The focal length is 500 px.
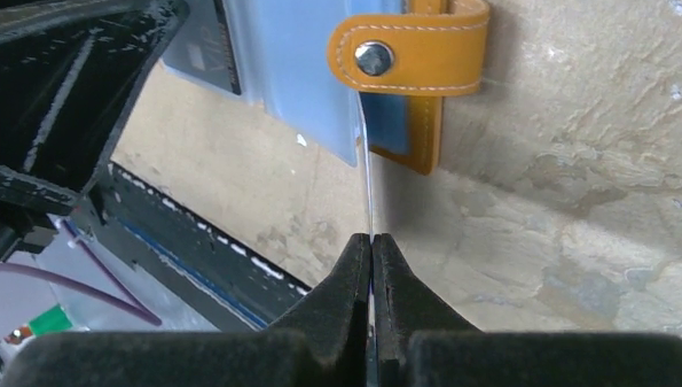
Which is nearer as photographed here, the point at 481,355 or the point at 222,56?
the point at 481,355

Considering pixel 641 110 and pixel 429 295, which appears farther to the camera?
pixel 641 110

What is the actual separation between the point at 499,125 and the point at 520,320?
7.8 cm

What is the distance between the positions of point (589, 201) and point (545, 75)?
3.8cm

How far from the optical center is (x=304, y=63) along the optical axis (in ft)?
0.548

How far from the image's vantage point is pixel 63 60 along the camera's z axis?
6.45 inches

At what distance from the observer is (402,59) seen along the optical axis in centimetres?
12.2

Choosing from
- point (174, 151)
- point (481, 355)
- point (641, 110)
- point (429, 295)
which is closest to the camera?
point (481, 355)

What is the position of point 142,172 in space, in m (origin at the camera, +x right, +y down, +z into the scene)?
(-0.136, -0.014, 0.354)

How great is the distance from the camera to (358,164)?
0.586 feet

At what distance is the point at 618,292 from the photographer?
0.145m

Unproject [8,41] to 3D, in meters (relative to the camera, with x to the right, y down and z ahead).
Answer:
(-0.096, -0.044, 0.150)

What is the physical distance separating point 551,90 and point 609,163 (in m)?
0.025

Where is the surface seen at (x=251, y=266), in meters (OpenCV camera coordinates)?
(-0.053, 0.044, 0.306)

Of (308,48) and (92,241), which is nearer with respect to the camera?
(308,48)

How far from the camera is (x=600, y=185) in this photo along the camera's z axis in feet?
0.432

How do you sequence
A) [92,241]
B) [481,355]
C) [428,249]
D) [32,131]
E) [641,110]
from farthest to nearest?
[92,241]
[428,249]
[32,131]
[641,110]
[481,355]

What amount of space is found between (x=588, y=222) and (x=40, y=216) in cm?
17.2

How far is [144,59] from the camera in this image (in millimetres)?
183

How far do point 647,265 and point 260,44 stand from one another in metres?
0.143

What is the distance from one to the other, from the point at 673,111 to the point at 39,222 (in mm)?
186

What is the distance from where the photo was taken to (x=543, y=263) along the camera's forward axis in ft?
0.520

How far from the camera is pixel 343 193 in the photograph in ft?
0.698
